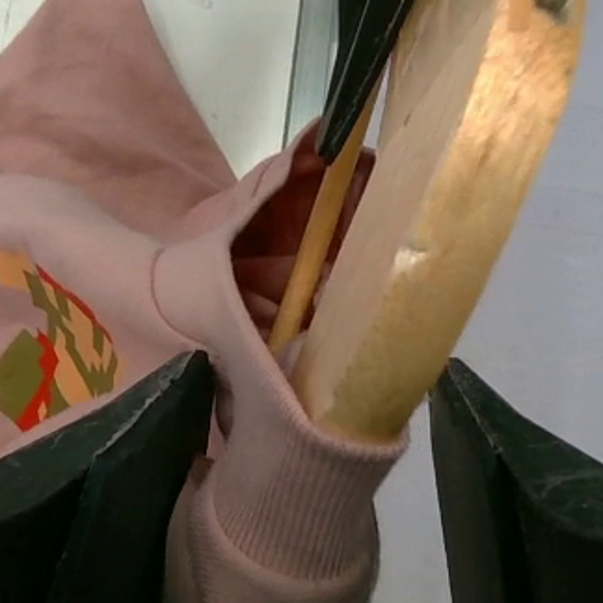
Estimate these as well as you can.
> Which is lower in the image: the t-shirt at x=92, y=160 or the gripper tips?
the gripper tips
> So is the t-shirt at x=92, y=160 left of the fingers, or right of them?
left
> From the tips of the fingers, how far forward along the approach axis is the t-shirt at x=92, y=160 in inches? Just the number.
8.2
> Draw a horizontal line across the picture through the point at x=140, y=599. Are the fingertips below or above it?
above
